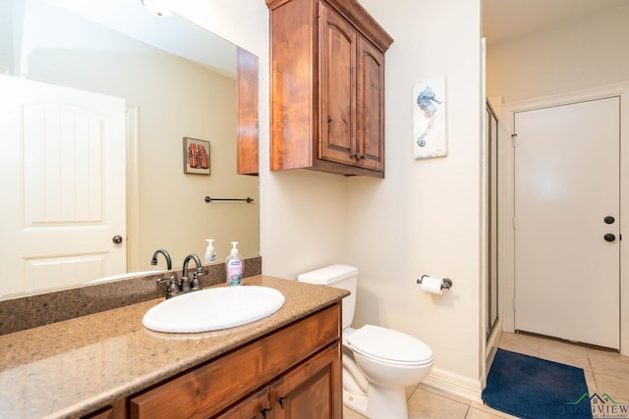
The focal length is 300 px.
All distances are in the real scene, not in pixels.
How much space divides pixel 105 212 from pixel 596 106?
336 centimetres

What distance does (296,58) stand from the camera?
1473 mm

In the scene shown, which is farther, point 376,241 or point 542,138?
point 542,138

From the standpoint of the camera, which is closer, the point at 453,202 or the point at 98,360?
the point at 98,360

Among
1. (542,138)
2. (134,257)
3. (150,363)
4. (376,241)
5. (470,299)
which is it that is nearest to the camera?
(150,363)

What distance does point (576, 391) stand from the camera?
184 cm

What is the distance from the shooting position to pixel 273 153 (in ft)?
5.10

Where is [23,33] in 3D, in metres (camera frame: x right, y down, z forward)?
(-0.87, -0.53, 0.89)

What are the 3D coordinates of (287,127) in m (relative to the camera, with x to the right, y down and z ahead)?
(-0.14, -0.42, 1.51)

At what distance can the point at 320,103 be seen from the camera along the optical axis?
1440 mm

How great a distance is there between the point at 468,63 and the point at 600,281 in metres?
2.08

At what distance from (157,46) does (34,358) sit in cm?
114

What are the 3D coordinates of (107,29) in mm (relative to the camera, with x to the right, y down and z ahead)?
(-742, -645, 1069)

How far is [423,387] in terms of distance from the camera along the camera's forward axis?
6.25 ft

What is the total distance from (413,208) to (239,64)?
1.35m

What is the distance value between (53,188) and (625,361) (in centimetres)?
354

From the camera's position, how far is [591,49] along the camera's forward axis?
2404 millimetres

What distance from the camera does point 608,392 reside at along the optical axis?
184 cm

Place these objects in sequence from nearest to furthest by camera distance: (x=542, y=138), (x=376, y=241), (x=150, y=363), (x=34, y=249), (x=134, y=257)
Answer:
(x=150, y=363) < (x=34, y=249) < (x=134, y=257) < (x=376, y=241) < (x=542, y=138)

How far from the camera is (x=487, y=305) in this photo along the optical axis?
2.18 m

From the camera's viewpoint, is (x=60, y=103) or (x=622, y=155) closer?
(x=60, y=103)

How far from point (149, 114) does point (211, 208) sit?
1.52 feet

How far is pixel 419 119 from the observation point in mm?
1917
